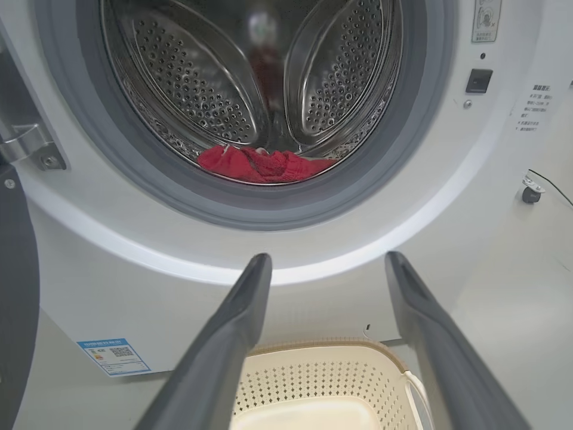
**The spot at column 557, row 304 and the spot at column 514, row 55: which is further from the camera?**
the spot at column 557, row 304

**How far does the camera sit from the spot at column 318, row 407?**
It's roughly 430 millimetres from the lens.

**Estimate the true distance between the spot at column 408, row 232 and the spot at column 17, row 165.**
roughly 377 millimetres

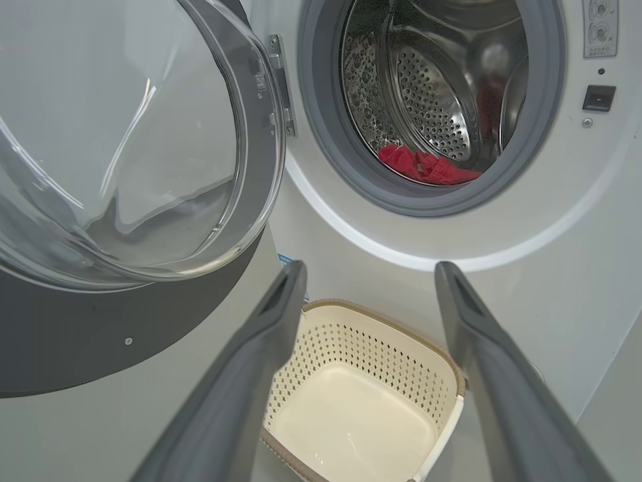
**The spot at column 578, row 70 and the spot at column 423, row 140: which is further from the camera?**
the spot at column 423, row 140

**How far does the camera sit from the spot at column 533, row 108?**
It's roughly 280 millimetres from the lens.

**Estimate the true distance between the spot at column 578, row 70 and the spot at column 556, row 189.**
roughly 108 millimetres

